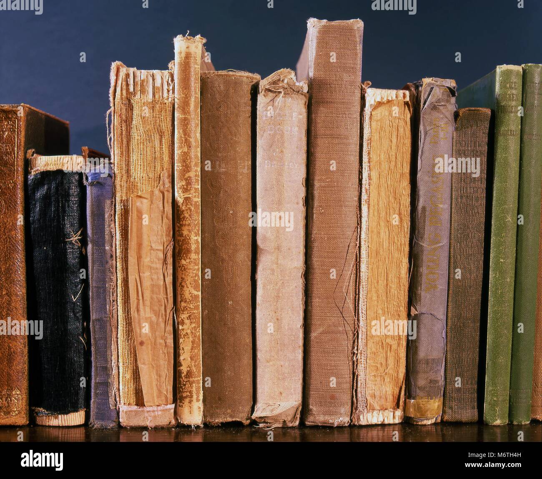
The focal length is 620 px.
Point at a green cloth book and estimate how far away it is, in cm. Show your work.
Pixel: (503, 227)
Edge pixels: (498, 422), (500, 65)
Size in pixels = √((500 - 498)² + (422 - 65)²) = 357 px
Physical size ≈ 20.1 cm
Distance = focal length × physical size / size in pixels = 620 × 20.1 / 357 = 34.9 cm
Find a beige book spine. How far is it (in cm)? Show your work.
Pixel: (187, 230)
Edge pixels: (187, 38), (187, 422)
Size in pixels = 422 - 38 = 384 px
Physical size ≈ 21.0 cm
Distance = focal length × physical size / size in pixels = 620 × 21.0 / 384 = 33.9 cm
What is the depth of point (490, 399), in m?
0.35
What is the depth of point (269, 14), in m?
0.44
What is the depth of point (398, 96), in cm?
34.6
